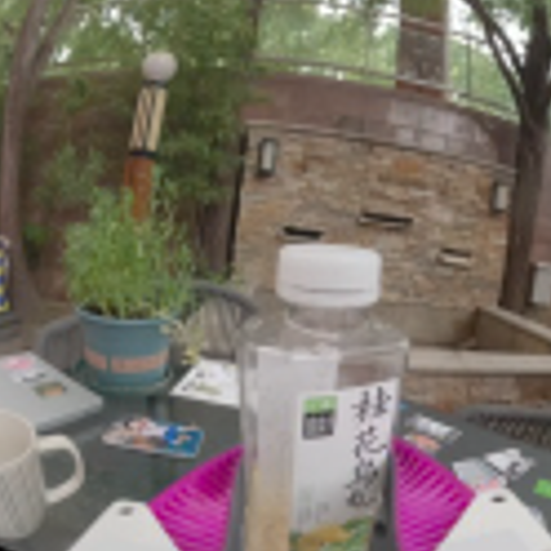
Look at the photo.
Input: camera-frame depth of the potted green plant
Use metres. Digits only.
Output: 0.47
